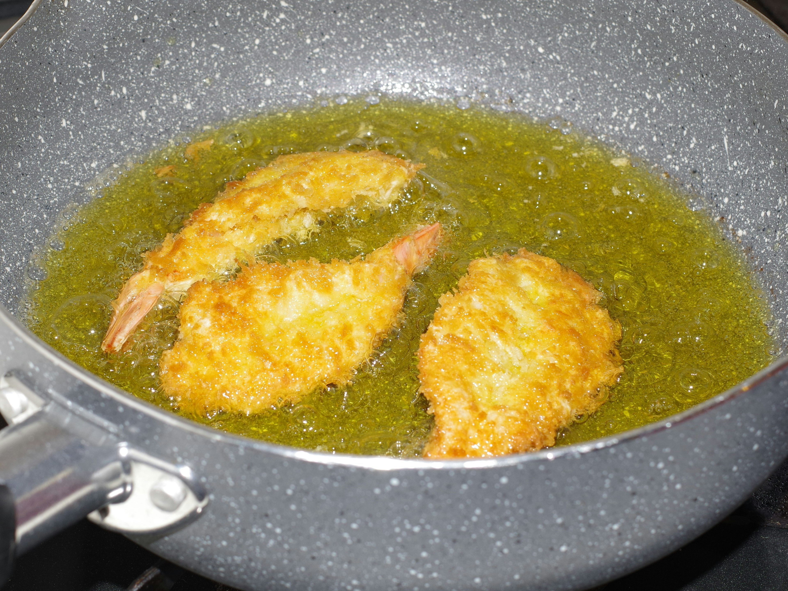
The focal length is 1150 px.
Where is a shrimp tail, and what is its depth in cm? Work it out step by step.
Pixel: (130, 312)
Edges: (105, 352), (157, 281)
Size in pixels = sqrt((157 - 105)^2 + (352 - 281)^2) = 88 px
True size ≈ 2.3 cm
Depth = focal length * true size / size in pixels = 1150 * 2.3 / 88 = 30.1 cm
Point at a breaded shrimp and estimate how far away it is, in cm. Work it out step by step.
Pixel: (255, 224)
Edges: (102, 344), (397, 157)
Size in pixels = sqrt((397 - 102)^2 + (344 - 157)^2) = 349 px
True size ≈ 9.9 cm
Depth = focal length * true size / size in pixels = 1150 * 9.9 / 349 = 32.6 cm
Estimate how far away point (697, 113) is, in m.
0.35
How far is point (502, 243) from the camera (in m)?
0.33
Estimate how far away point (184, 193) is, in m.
0.34
